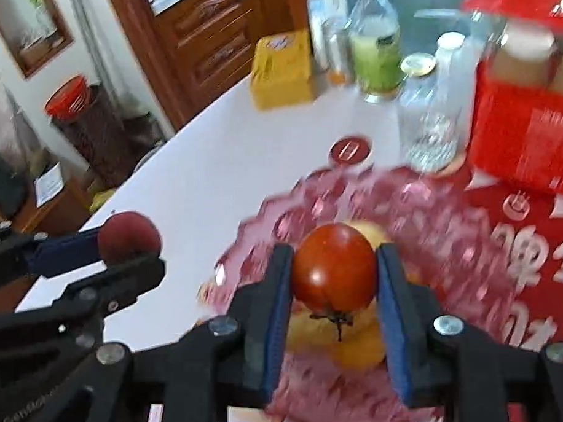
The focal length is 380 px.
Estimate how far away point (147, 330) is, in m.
0.375
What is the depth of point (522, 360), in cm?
6.8
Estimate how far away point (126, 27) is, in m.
1.100
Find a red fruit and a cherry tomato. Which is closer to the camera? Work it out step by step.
Red fruit: pixel (128, 233), depth ~ 15.8 cm
Cherry tomato: pixel (333, 269), depth ~ 10.8 cm
Comparison: 10.8 < 15.8
Answer: cherry tomato
